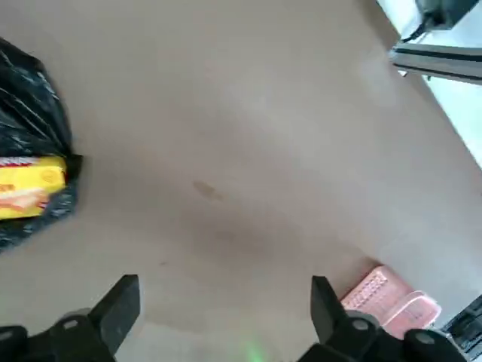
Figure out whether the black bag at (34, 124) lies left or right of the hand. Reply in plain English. To grasp the black bag at (34, 124), the jaws have to slide left.
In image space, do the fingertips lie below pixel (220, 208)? Yes.
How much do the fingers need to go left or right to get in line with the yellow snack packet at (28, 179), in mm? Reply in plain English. For the fingers to line up with the yellow snack packet at (28, 179), the hand should shift 334 mm to the left.
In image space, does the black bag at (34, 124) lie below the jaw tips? No.
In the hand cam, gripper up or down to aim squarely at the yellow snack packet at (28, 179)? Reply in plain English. In the wrist camera image, pointing straight at the yellow snack packet at (28, 179) requires the gripper to move up.
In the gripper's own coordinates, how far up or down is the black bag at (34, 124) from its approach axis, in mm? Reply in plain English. The TCP, moving up or down in the end effector's frame to center on the black bag at (34, 124), needs to go 105 mm up.
